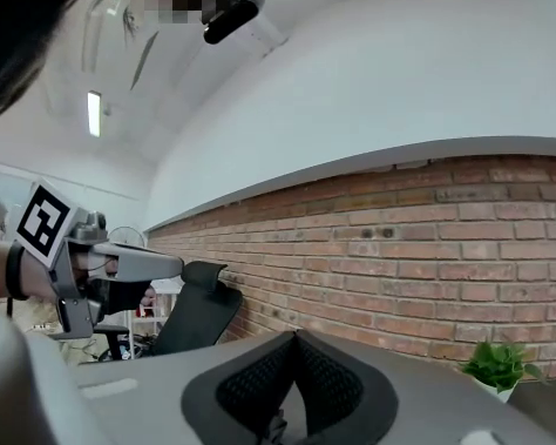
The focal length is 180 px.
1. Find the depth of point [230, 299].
Depth: 83 centimetres.
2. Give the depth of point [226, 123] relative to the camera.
It's about 131 centimetres away.
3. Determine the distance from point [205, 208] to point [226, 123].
It comes to 68 centimetres.
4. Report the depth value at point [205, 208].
I'd say 131 centimetres.
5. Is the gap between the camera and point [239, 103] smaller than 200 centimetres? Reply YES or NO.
YES
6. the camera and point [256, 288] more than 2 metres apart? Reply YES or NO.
NO
